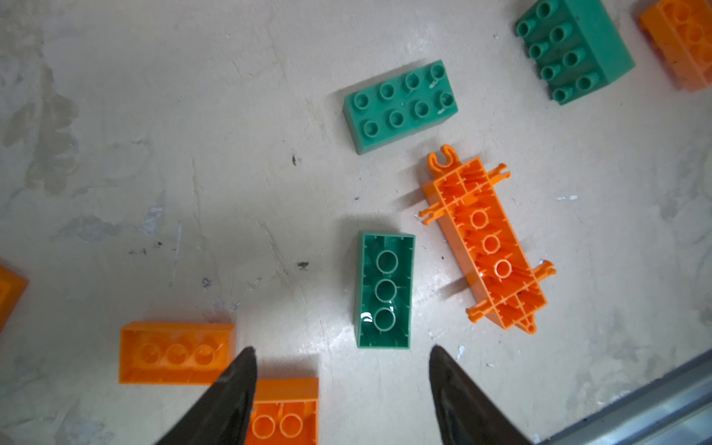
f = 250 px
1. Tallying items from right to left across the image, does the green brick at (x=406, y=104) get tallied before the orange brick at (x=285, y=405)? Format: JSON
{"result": "yes"}
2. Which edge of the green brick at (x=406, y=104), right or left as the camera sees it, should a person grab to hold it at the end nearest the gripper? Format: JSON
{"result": "left"}
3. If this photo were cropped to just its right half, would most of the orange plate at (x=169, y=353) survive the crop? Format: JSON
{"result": "no"}
